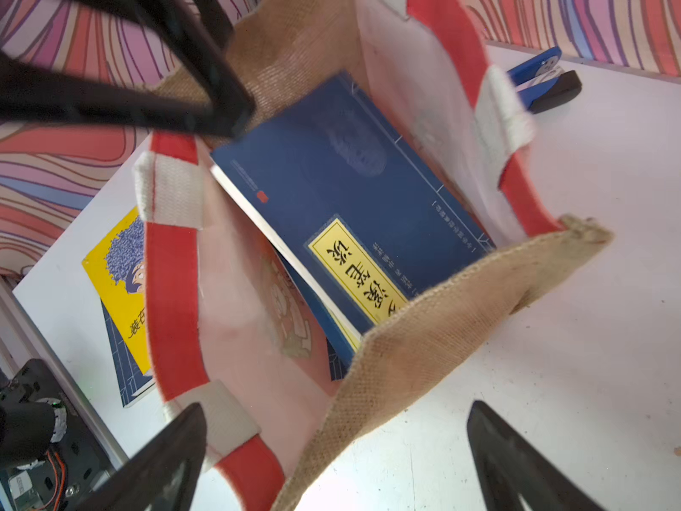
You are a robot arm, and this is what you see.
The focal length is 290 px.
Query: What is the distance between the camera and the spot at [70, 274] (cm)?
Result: 45.1
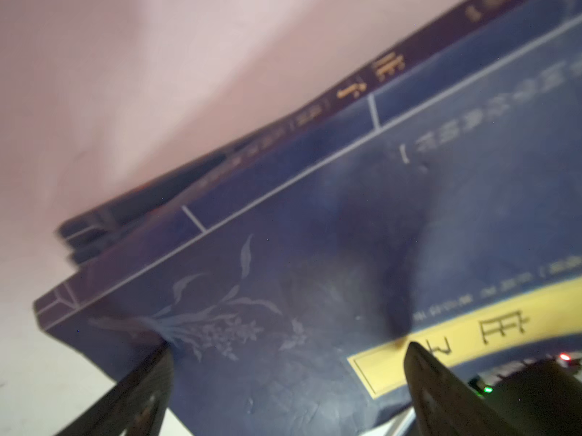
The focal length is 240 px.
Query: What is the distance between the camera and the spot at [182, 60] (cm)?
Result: 7.6
